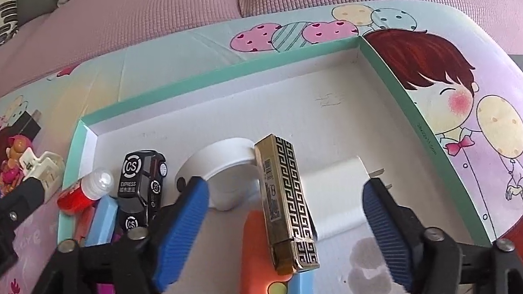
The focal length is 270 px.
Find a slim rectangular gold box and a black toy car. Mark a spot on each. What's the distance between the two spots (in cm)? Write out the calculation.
Slim rectangular gold box: pixel (286, 213), depth ≈ 12.6 cm
Black toy car: pixel (140, 192), depth ≈ 16.2 cm
Offset in the image plane ≈ 10.3 cm
Depth offset = 16.2 − 12.6 = 3.6 cm
Total distance = √(offset in the image plane² + depth offset²) = √(10.3² + 3.6²) = 10.9 cm
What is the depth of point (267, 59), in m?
0.23
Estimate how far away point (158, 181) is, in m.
0.18
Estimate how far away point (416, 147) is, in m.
0.18
